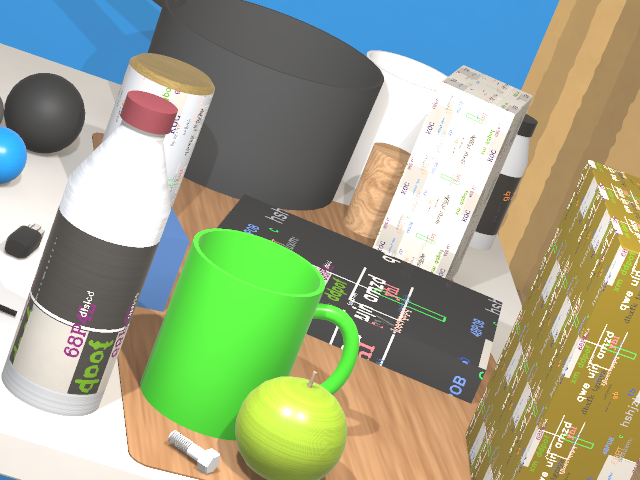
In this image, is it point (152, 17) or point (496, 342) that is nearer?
point (496, 342)

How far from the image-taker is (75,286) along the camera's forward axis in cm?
102.8

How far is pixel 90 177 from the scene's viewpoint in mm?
1018

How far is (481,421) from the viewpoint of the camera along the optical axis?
47.44 inches

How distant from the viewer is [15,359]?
105.8 cm

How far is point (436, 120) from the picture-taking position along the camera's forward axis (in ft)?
4.656

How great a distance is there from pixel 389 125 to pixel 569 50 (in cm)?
260.7

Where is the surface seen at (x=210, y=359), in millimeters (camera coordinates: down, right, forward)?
(71, -65, 1083)

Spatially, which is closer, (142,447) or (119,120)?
(142,447)

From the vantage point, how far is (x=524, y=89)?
423.3 centimetres

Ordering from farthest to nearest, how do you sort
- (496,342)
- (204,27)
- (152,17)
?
(152,17) → (204,27) → (496,342)

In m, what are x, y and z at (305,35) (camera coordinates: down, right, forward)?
(-0.186, -0.013, 1.648)

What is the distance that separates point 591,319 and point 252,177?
0.520 metres

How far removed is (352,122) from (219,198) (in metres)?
0.132

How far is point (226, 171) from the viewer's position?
1.495 meters

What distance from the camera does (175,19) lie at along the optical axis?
149.7 cm

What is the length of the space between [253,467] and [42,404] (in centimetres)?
12.8
